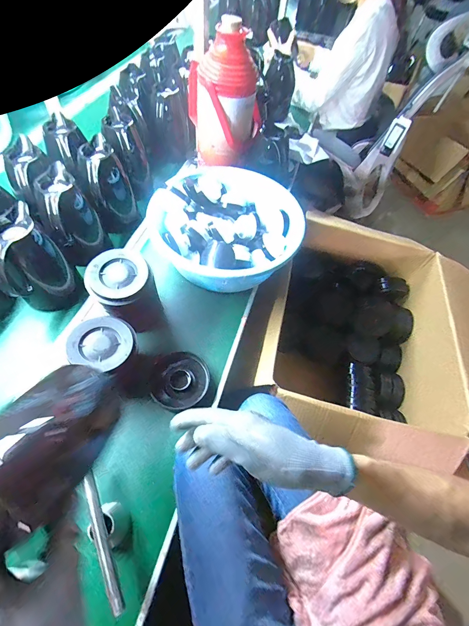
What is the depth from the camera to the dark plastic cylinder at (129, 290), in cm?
61.5
